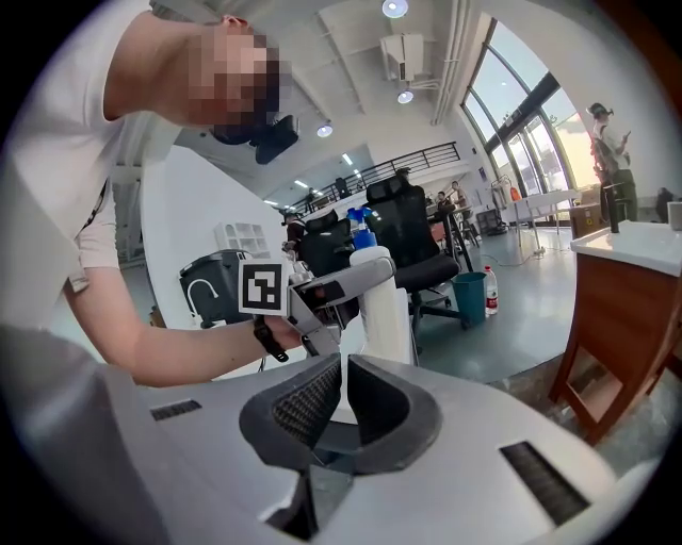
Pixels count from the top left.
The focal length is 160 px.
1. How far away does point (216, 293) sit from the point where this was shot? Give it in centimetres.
121.6
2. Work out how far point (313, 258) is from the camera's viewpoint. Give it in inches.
58.5
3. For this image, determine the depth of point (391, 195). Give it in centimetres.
119.9
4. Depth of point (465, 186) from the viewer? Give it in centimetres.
509.9
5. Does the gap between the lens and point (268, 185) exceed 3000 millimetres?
yes
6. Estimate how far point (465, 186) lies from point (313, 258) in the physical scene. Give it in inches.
279.7
